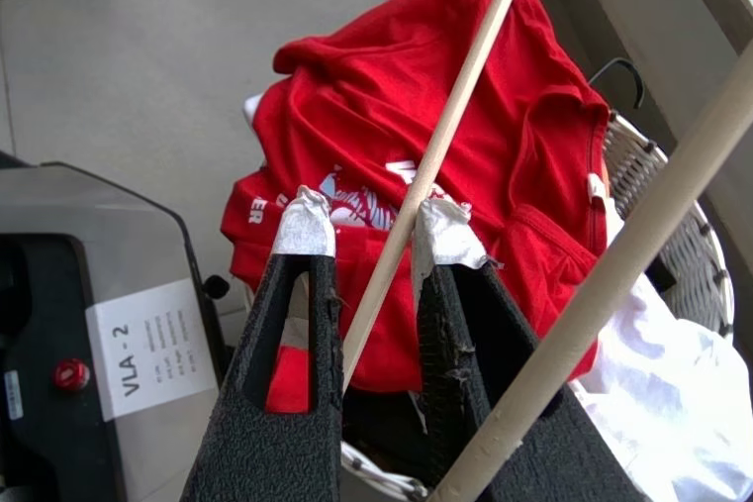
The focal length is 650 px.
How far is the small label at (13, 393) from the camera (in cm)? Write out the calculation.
True size ≈ 4.3 cm
Endpoints: (11, 370), (16, 419)
Apparent size = sqrt((16 - 11)^2 + (419 - 370)^2) = 49 px
Distance = focal length * true size / apparent size = 650 * 4.3 / 49 = 57.0 cm
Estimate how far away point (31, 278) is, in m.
0.60
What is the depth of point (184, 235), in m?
0.60
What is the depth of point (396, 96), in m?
0.50
